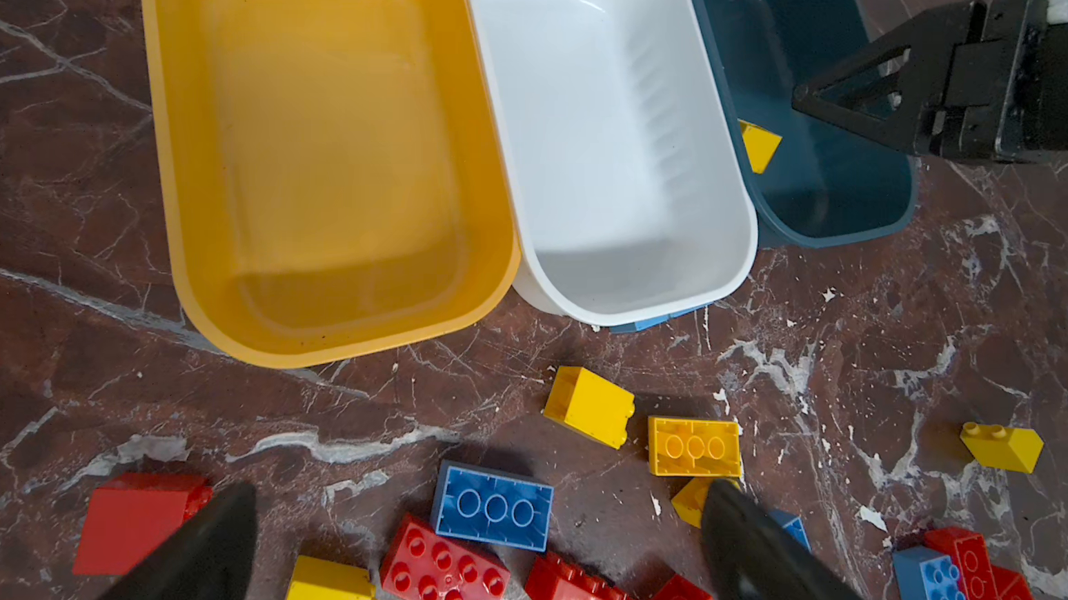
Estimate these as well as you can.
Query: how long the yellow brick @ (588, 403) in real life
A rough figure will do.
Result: 5 cm.
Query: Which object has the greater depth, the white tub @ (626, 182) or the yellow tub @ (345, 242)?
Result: The white tub.
